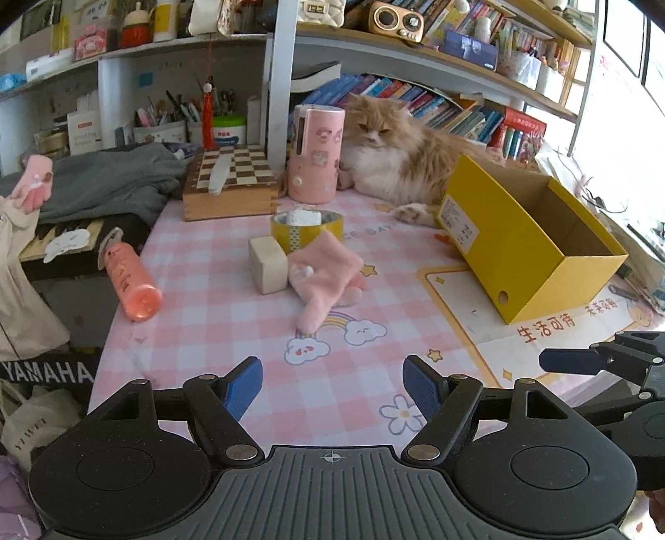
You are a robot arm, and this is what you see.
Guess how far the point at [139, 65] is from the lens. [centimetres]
58.3
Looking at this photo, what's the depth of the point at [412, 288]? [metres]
0.369
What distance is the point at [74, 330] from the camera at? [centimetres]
81.9
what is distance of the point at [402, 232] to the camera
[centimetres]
47.6
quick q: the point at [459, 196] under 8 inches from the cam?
No.
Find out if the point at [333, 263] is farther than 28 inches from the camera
No.
